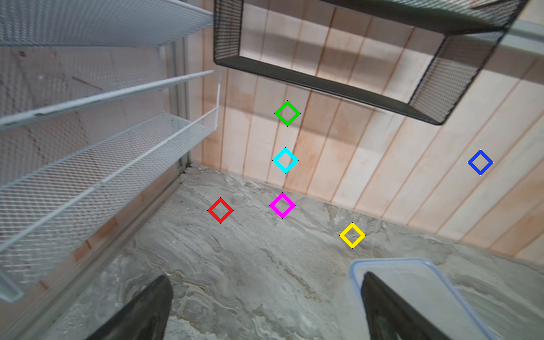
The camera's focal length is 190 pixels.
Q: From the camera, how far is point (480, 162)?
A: About 16.1 in
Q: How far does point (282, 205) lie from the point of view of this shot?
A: About 17.6 in
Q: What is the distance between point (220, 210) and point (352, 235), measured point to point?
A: About 11.4 in
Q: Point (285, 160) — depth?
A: About 18.7 in
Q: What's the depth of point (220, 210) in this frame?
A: About 15.8 in
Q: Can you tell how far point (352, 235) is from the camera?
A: About 16.3 in
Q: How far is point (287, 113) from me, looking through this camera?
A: About 16.5 in
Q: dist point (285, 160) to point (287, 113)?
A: About 4.3 in
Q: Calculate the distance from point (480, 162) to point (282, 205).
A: About 17.2 in
